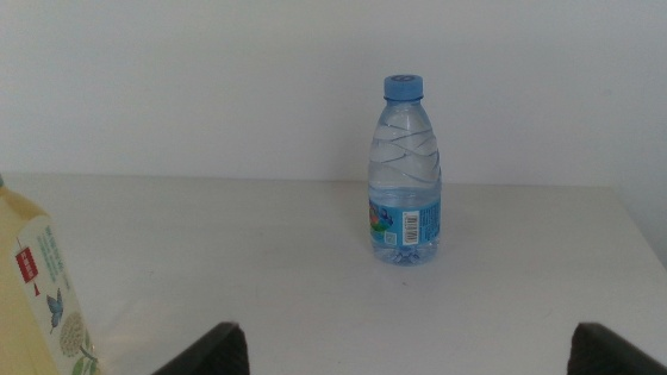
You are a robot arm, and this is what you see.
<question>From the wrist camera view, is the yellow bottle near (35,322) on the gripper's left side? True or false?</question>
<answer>true</answer>
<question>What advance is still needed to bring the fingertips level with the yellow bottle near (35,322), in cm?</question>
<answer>16.1 cm</answer>
